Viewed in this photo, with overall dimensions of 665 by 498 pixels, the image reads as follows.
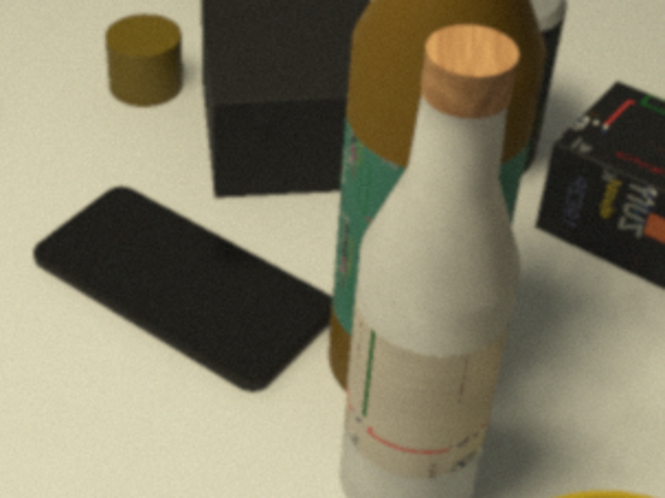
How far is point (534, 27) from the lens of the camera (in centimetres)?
47.2

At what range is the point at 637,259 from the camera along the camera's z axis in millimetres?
660

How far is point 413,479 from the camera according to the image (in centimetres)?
51.4

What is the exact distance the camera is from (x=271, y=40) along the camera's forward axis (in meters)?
0.69

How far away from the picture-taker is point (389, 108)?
47.3cm

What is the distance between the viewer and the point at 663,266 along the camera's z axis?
652 mm

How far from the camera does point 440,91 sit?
15.86 inches

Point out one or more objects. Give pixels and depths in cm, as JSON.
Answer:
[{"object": "cylinder", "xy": [143, 60], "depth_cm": 73.0}, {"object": "phone", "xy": [187, 286], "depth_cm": 63.1}]
